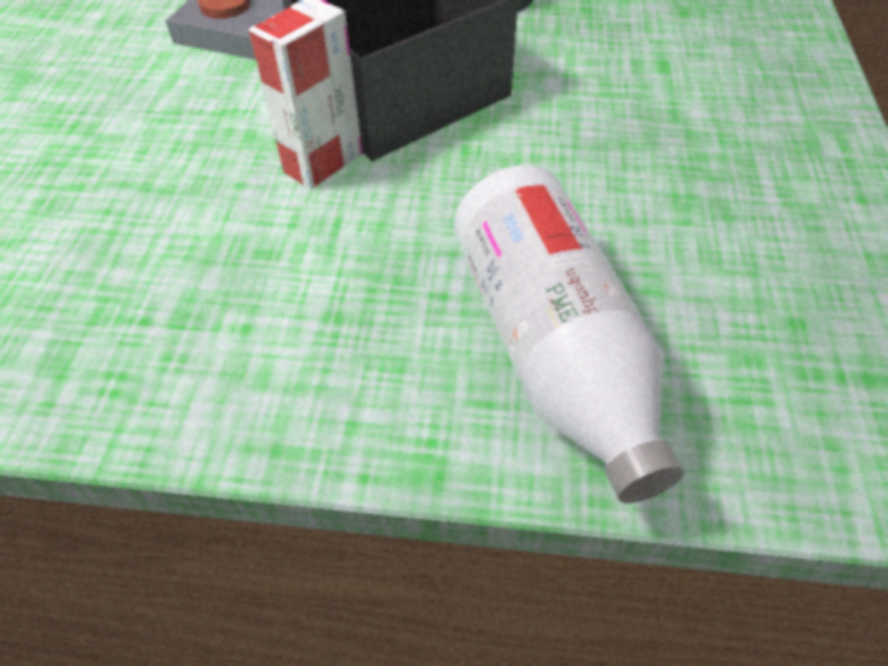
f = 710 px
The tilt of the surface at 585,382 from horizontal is 43°.
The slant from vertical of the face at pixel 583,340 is 72°.
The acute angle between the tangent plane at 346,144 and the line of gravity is 0°.
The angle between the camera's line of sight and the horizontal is 52°.
